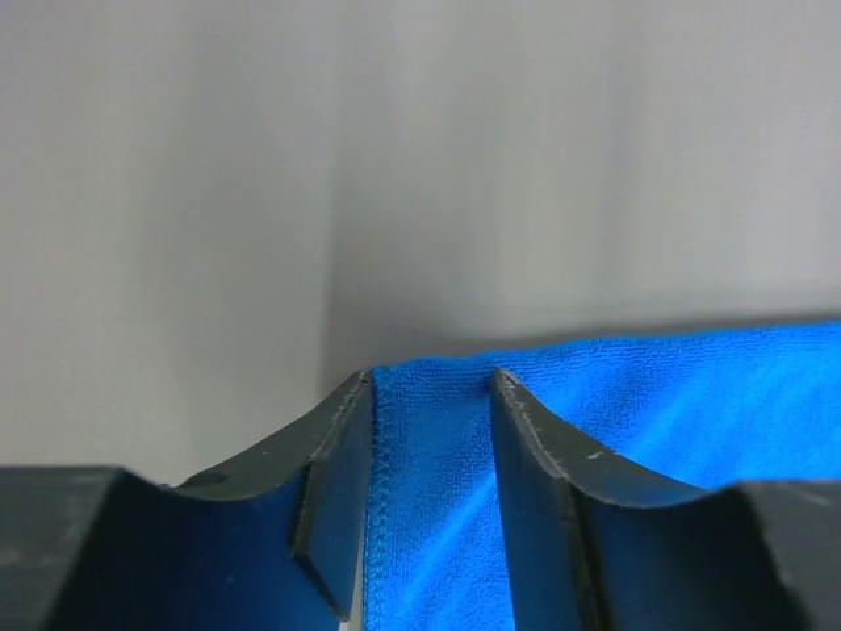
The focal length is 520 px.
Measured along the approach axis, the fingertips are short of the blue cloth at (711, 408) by 1.5 centimetres.
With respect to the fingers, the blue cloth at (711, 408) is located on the right.
